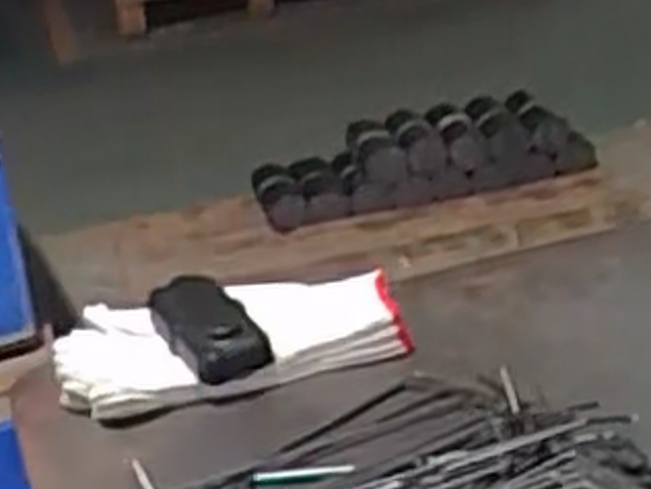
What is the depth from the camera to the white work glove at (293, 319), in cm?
85.1
